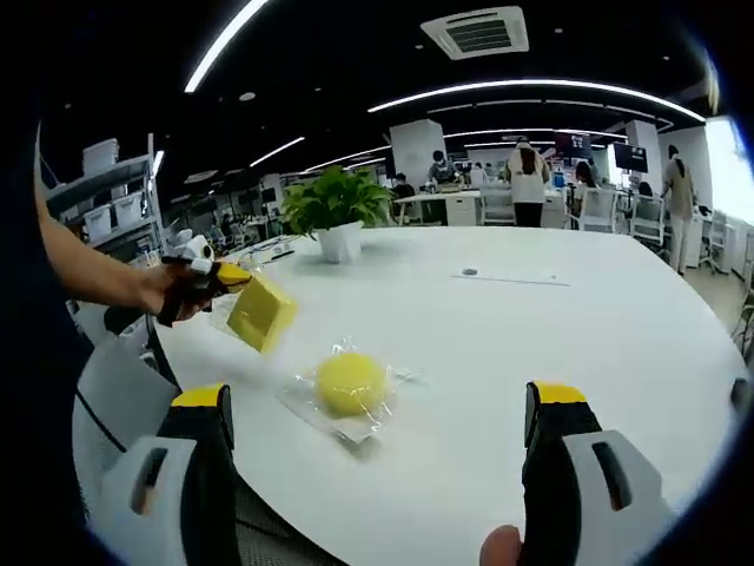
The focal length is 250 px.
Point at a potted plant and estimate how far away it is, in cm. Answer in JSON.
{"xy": [331, 206], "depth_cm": 70.2}
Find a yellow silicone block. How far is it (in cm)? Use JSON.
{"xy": [263, 313], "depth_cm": 27.8}
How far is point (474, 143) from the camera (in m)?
5.452
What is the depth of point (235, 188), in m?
5.129
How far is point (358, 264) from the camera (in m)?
0.799
